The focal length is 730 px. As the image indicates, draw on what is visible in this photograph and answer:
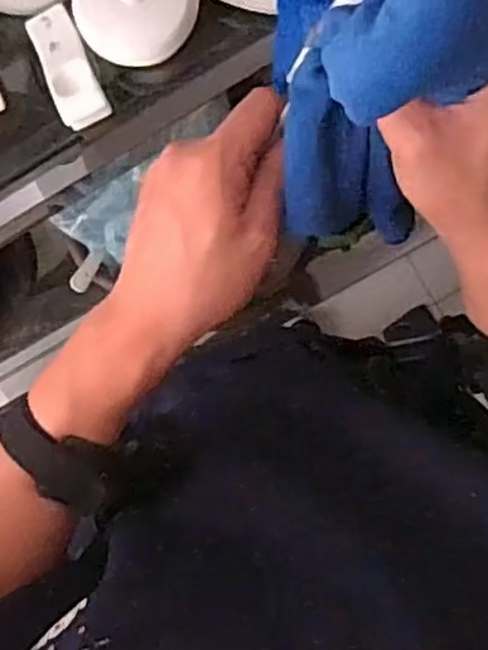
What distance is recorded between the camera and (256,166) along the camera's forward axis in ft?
1.171

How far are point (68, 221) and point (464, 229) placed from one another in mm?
414

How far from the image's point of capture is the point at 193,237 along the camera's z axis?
1.125ft

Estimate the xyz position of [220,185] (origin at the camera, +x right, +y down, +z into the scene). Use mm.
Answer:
(-11, -65, 341)

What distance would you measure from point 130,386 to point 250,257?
86 millimetres

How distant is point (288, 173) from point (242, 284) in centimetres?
5.7

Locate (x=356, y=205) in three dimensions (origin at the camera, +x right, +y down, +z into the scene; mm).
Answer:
(57, -61, 379)

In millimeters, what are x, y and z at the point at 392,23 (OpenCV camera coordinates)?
(56, -115, 283)

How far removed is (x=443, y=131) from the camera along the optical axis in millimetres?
321

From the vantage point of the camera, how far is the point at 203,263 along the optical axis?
34.4cm

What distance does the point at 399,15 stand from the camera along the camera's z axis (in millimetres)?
282

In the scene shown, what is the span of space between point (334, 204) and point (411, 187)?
4.1 centimetres

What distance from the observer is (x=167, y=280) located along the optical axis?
1.148 feet

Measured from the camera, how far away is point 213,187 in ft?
1.123

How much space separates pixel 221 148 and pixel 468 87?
0.361 ft

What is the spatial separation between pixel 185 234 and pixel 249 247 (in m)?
0.031

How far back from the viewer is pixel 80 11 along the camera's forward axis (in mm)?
522

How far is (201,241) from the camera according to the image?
1.119ft
